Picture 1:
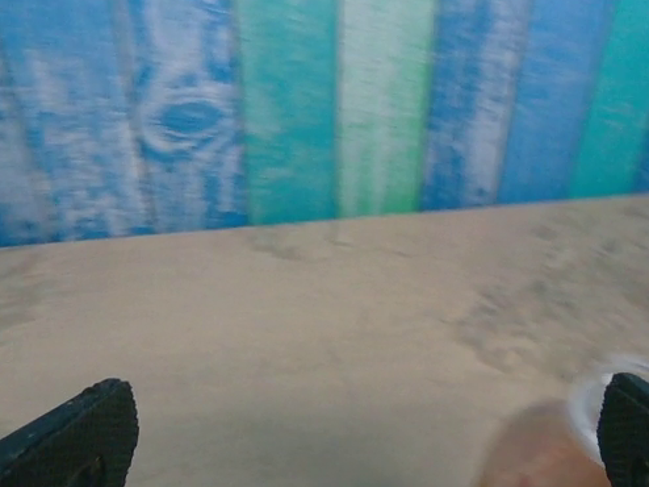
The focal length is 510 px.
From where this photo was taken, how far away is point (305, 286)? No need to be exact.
In this image, the depth of point (305, 286) is roughly 45 cm.
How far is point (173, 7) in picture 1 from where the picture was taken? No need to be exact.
From where the picture was taken, point (173, 7) in picture 1 is about 44 cm away.
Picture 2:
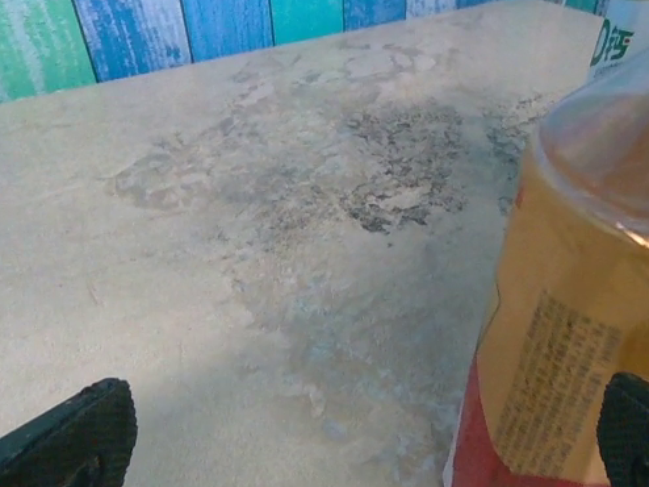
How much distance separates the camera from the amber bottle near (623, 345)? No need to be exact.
The amber bottle near (623, 345) has a depth from the camera of 9 cm.
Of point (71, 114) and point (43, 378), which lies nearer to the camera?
Out of point (71, 114) and point (43, 378), closest to the camera is point (43, 378).
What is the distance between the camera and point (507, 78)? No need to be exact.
Point (507, 78) is at a depth of 48 cm.
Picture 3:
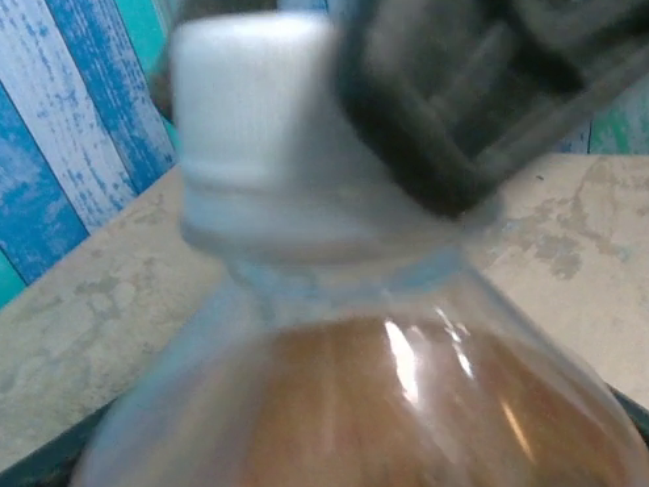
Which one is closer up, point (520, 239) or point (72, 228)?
When point (520, 239) and point (72, 228) are compared by distance to the camera, the closer is point (520, 239).
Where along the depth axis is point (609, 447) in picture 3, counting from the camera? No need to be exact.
Point (609, 447) in picture 3 is at a depth of 6 cm.
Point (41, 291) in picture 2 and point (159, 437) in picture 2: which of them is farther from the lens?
Looking at point (41, 291) in picture 2 and point (159, 437) in picture 2, the one further back is point (41, 291) in picture 2.
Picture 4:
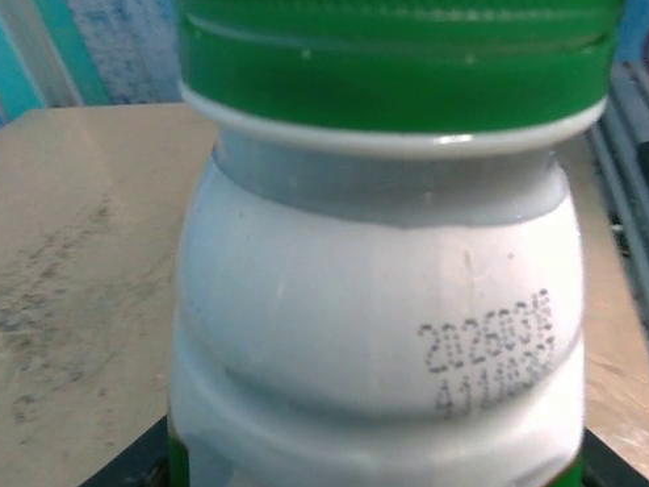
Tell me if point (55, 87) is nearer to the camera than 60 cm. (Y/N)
N
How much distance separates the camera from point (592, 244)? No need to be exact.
The photo places point (592, 244) at a depth of 34 cm.
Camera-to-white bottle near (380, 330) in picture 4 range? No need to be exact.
The camera sees the white bottle near (380, 330) in picture 4 at a depth of 5 cm.
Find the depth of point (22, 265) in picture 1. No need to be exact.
The range from the camera to point (22, 265) in picture 1 is 48 cm.
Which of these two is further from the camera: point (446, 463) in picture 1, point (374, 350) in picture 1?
Between point (446, 463) in picture 1 and point (374, 350) in picture 1, the object deeper in the scene is point (374, 350) in picture 1.
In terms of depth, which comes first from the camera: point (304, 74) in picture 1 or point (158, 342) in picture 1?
Measured from the camera, the closer of point (304, 74) in picture 1 and point (158, 342) in picture 1 is point (158, 342) in picture 1.
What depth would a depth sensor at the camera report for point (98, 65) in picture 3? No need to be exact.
The depth of point (98, 65) in picture 3 is 65 cm.
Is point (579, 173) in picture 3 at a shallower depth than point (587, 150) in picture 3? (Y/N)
Y
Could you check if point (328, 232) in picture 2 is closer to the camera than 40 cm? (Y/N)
Y
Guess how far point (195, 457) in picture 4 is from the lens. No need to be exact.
The depth of point (195, 457) in picture 4 is 6 cm.
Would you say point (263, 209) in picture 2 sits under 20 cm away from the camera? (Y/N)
N
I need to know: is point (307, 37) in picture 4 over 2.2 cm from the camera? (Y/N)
Y
